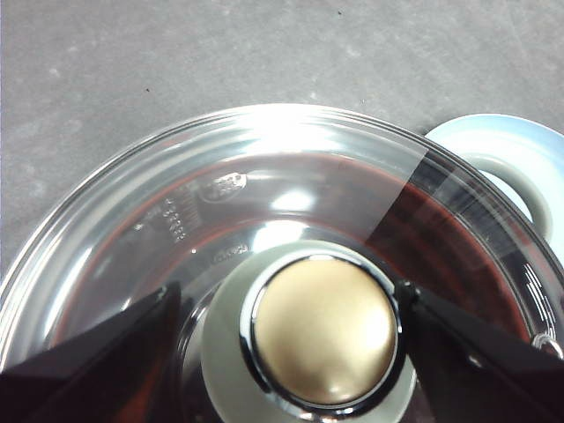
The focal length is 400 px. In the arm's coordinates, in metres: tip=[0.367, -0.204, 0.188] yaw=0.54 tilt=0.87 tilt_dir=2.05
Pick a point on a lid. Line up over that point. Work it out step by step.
Lid: at (233, 184)
Where the gripper would land: (288, 292)
Offset right in the image ≈ -0.027 m
Offset up in the image ≈ 0.080 m
Image right, in the arm's axes = (cos(yaw), sin(yaw)) = (cos(0.54), sin(0.54)) = (0.858, 0.514)
Image up, in the arm's axes = (-sin(yaw), cos(yaw)) = (-0.514, 0.858)
Move = offset right × image right + offset up × image up = -0.027 × (0.858, 0.514) + 0.080 × (-0.514, 0.858) = (-0.064, 0.055) m
Target = tip + move = (0.367, -0.204) + (-0.064, 0.055) = (0.303, -0.149) m
Distance to move = √((-0.064)² + 0.055²) = 0.084 m
Lined up already (within 0.02 m)? 0.084 ≥ 0.02, so no
